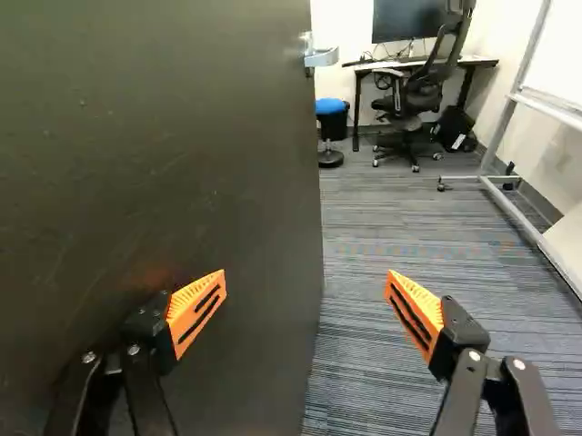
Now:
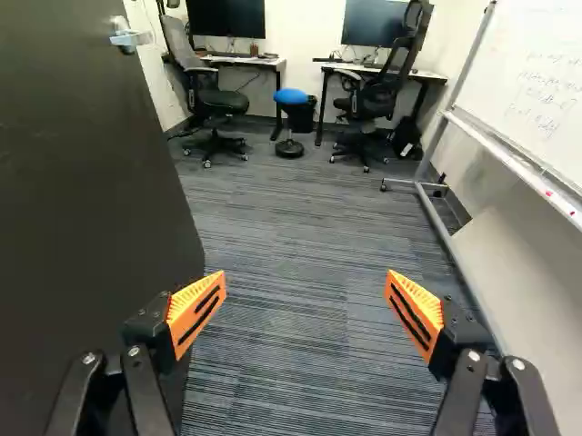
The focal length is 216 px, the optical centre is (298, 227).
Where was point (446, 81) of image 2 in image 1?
[497, 62]
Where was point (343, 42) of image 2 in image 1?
[373, 41]
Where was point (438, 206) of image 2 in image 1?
[514, 201]
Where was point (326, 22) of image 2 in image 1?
[354, 25]
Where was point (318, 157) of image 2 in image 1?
[360, 163]
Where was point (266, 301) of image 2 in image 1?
[337, 327]
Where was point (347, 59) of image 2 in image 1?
[379, 57]
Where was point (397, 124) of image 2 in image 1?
[441, 116]
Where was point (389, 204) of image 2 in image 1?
[453, 205]
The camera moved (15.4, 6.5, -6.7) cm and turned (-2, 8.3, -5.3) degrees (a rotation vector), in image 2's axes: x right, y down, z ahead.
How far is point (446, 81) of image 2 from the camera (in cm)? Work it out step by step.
Match in image 1: (497, 62)
Lens distortion: too large to triangulate
Estimated depth ≈ 206.2 cm
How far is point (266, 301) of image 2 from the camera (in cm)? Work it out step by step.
Match in image 1: (337, 327)
Lens distortion: small
With the camera's turn undone = (337, 327) rotated by (2, -8.3, 5.3) degrees = (296, 318)
Shift in x = 296 - 266 = 30 px
Pixels from centre = 296 - 298 = -2 px
Depth = (focal length × move right - pixels from centre × move ahead) / shift = (216 × 15.4 - (-2) × (-6.7)) / 30 = (3326.4 - 13.4) / 30 = 3313 / 30 = 110.4 cm
